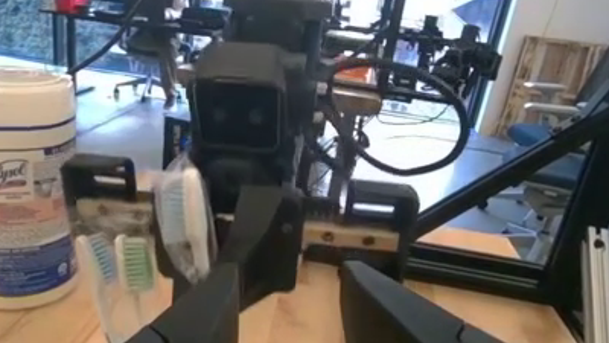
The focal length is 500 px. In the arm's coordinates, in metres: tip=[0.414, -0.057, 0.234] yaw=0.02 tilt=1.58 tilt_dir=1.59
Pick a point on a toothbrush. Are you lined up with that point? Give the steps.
Toothbrush: at (180, 200)
Spot straight below the gripper: below the image
Offset right in the image ≈ -0.036 m
Offset up in the image ≈ 0.087 m
Image right, in the arm's axes = (cos(yaw), sin(yaw)) = (cos(0.02), sin(0.02)) = (1.000, 0.020)
Image up, in the arm's axes = (-sin(yaw), cos(yaw)) = (-0.020, 1.000)
Move = offset right × image right + offset up × image up = -0.036 × (1.000, 0.020) + 0.087 × (-0.020, 1.000) = (-0.038, 0.086) m
Goal = tip + move = (0.414, -0.057) + (-0.038, 0.086) = (0.376, 0.029) m
Length of the move = √((-0.038)² + 0.086²) = 0.094 m
Lined up (within 0.02 m)? 0.094 ≥ 0.02, so no
